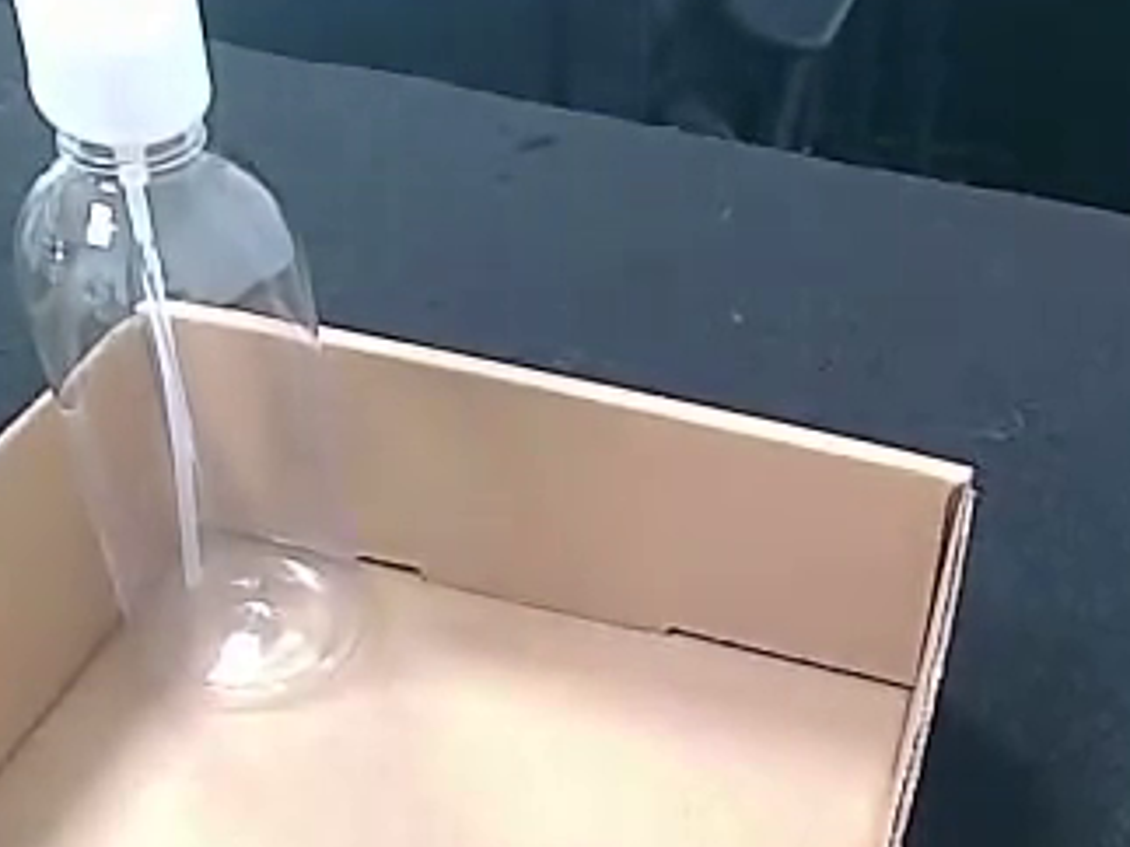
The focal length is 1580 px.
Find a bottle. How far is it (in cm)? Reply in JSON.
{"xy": [211, 488], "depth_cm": 26.1}
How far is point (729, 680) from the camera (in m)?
0.29
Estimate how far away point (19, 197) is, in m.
0.39
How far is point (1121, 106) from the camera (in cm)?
129.0
